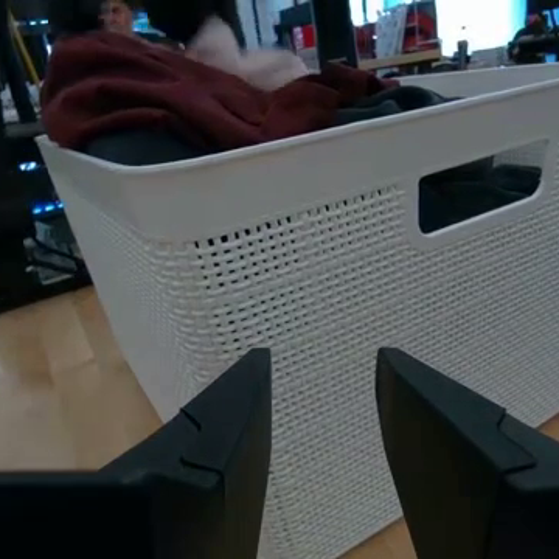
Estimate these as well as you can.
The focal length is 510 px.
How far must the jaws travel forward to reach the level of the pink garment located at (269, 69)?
27.9 cm

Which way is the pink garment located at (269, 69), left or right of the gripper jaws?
left

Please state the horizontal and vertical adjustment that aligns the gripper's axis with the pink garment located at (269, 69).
left by 1.3 cm, up by 7.2 cm

